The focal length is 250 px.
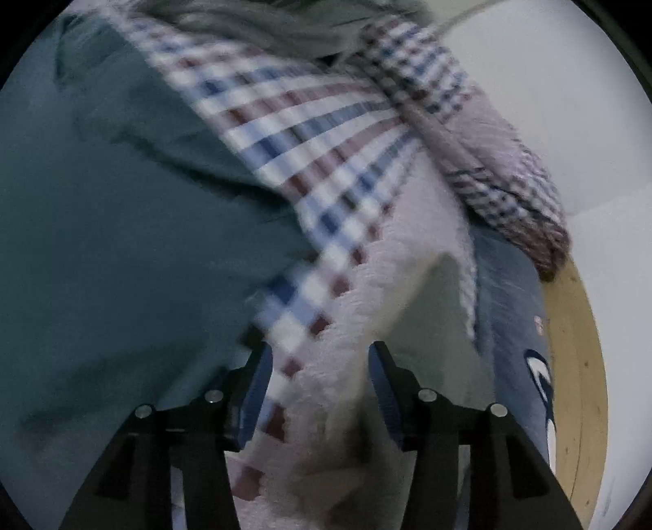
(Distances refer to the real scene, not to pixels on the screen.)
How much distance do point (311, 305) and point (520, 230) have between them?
0.714m

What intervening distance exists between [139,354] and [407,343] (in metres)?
0.228

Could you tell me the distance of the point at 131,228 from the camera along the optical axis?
13.1cm

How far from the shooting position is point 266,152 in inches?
9.22

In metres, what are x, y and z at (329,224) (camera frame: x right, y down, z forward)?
(0.008, -0.065, 0.276)

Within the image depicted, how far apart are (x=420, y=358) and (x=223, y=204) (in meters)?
0.227

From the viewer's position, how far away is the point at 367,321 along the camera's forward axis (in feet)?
0.906

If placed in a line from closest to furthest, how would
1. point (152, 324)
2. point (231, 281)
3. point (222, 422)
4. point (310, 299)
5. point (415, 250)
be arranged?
1. point (222, 422)
2. point (152, 324)
3. point (231, 281)
4. point (310, 299)
5. point (415, 250)

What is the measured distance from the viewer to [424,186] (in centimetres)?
50.2

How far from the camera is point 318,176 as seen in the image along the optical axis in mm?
282

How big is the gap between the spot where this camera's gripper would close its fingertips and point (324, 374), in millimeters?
103

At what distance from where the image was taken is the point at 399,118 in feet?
1.693

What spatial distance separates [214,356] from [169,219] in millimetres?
102

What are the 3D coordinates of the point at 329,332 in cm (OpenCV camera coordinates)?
(0.8, 4.8, 24.0)

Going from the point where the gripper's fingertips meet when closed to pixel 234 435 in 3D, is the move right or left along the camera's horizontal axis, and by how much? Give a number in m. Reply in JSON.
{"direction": "left", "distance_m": 0.027}

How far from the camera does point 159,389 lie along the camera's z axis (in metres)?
0.119

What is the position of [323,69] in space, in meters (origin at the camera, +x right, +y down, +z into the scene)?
(0.004, -0.390, 0.336)

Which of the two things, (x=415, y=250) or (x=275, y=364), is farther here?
(x=415, y=250)

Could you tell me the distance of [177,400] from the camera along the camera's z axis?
0.406 feet

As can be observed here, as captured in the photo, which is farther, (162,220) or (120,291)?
(162,220)

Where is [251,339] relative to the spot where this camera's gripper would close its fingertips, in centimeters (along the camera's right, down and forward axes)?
(-5.5, 0.7, 5.6)

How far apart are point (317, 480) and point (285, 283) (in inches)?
6.65

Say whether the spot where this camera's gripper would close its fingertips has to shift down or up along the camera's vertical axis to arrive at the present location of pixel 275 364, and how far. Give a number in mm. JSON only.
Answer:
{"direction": "down", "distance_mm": 30}

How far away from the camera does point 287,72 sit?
0.944ft

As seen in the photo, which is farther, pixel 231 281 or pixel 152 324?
pixel 231 281

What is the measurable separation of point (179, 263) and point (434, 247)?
16.97 inches

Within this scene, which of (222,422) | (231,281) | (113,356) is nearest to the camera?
(222,422)
